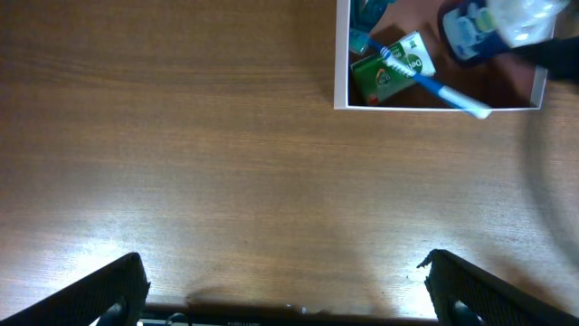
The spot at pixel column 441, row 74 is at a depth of 367 millimetres.
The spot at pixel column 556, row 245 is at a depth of 400 millimetres.
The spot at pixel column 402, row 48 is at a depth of 337 millimetres.
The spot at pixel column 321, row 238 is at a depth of 409 millimetres.
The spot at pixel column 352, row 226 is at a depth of 405 millimetres.
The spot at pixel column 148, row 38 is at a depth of 374 millimetres.
